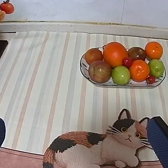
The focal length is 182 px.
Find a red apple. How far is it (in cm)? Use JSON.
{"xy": [99, 71], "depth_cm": 49.1}
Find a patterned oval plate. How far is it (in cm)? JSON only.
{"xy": [161, 79], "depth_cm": 51.5}
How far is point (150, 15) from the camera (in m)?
0.626
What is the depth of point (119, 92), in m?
0.515
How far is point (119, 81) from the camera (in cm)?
49.6
